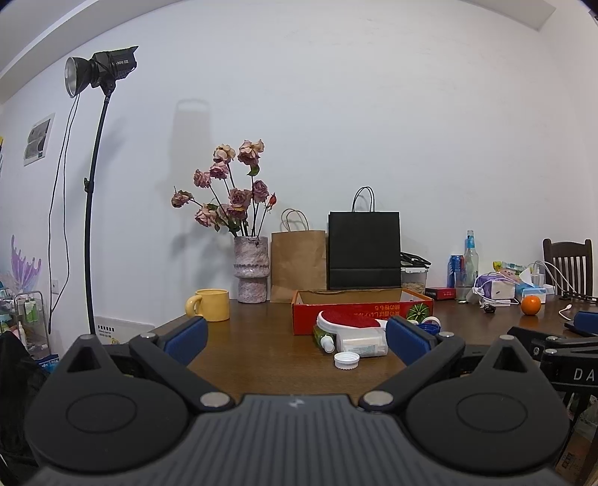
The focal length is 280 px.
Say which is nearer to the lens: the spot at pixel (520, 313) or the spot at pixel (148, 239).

spot at pixel (520, 313)

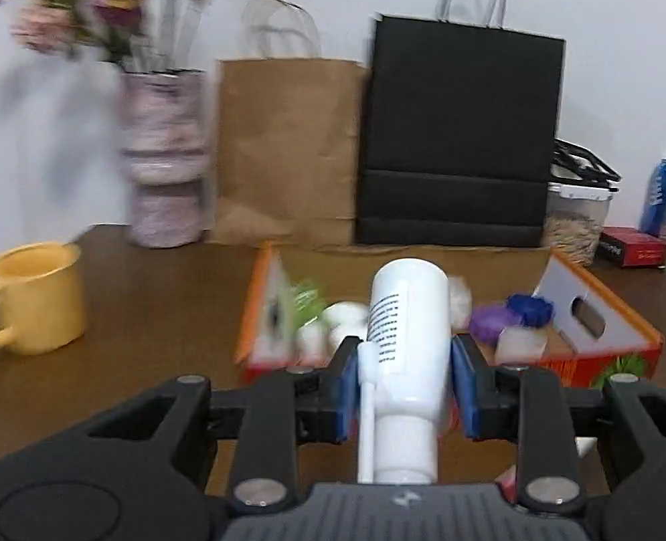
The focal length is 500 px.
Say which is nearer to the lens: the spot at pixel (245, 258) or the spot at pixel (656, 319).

spot at pixel (656, 319)

